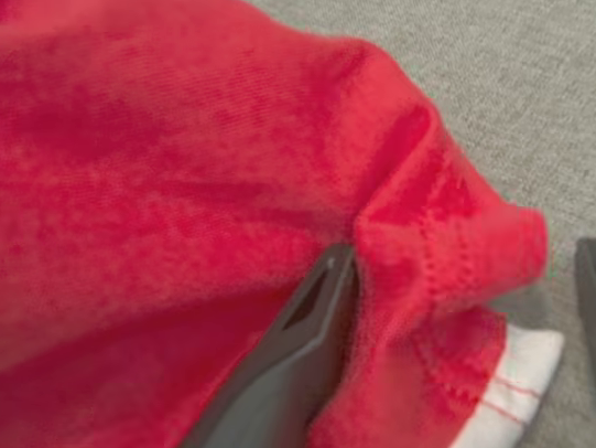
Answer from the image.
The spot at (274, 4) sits 17 cm from the camera.
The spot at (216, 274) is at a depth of 10 cm.
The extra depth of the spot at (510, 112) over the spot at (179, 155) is 2 cm.
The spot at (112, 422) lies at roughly 10 cm from the camera.
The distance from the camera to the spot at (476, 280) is 8 cm.
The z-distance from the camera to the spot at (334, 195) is 10 cm.
